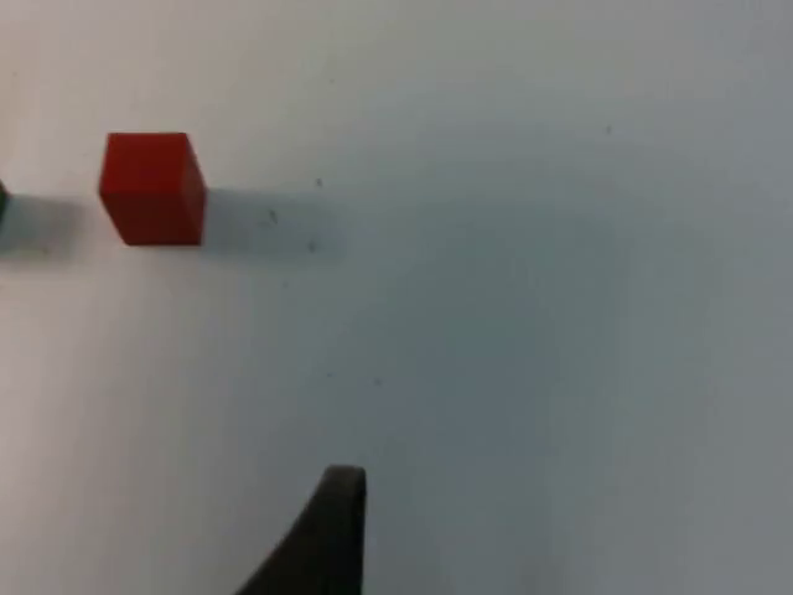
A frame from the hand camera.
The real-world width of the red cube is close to 6.8 cm.
